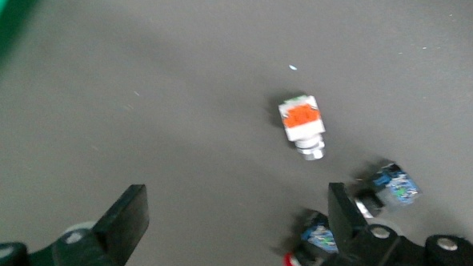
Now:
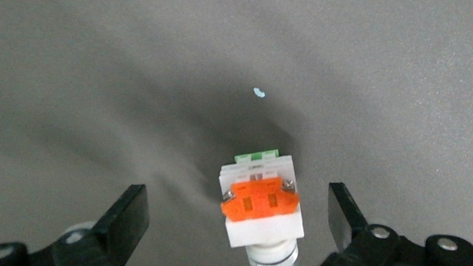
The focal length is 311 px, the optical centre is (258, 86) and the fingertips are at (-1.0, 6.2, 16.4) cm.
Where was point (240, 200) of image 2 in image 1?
[292, 116]
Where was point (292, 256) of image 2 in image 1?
[319, 144]
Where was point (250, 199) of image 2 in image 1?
[296, 116]
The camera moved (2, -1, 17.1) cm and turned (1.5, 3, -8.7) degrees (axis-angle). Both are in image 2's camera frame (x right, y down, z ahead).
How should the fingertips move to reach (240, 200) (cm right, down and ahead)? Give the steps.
Match in image 1: (292, 116)
Lens distortion: small
Without the rotation = (292, 116) rotated by (-1.5, -3, 8.7) degrees = (270, 128)
Disparity in y = 128 - 200 = -72 px
Pixels from centre = 128 - 86 = 42 px
Depth = (focal length * move down - pixels from centre * move ahead) / disparity = (311 * (-1) - 42 * 17.1) / (-72) = (-311 - 718.2) / (-72) = -1029.2 / (-72) = 14.3 cm
Right of the camera = (x - centre x) * depth / focal length = (240 - 258) * 14.3 / 311 = -0.8 cm
Down from the camera = (y - centre y) * depth / focal length = (200 - 86) * 14.3 / 311 = 5.2 cm
Offset = (right, down, depth) - fingertips = (-0.8, 5.2, 14.3) - (-1.0, 6.2, 16.4) = (0.2, -1.0, -2.1) cm
Between the fingers? maybe
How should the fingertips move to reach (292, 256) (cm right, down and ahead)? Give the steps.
Match in image 1: (319, 144)
Lens distortion: small
Without the rotation = (319, 144) rotated by (-1.5, -3, 8.7) degrees = (293, 159)
Disparity in y = 159 - 256 = -97 px
Pixels from centre = 159 - 86 = 73 px
Depth = (focal length * move down - pixels from centre * move ahead) / disparity = (311 * (-1) - 73 * 17.1) / (-97) = (-311 - 1248.3) / (-97) = -1559.3 / (-97) = 16.1 cm
Right of the camera = (x - centre x) * depth / focal length = (292 - 258) * 16.1 / 311 = 1.8 cm
Down from the camera = (y - centre y) * depth / focal length = (256 - 86) * 16.1 / 311 = 8.8 cm
Offset = (right, down, depth) - fingertips = (1.8, 8.8, 16.1) - (-1.0, 6.2, 16.4) = (2.8, 2.6, -0.3) cm
Between the fingers? no
